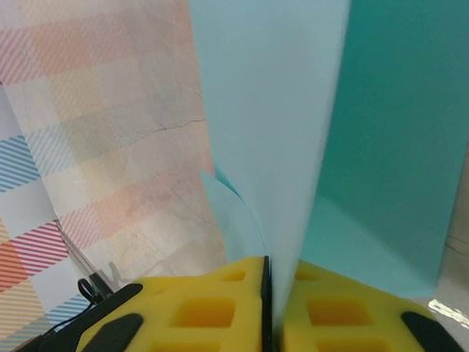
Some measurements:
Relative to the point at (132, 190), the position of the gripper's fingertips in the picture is lower.
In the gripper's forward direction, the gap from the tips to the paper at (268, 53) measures 0.045 m.
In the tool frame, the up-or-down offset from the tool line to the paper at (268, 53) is 0.046 m up.
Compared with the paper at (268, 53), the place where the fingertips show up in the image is lower.
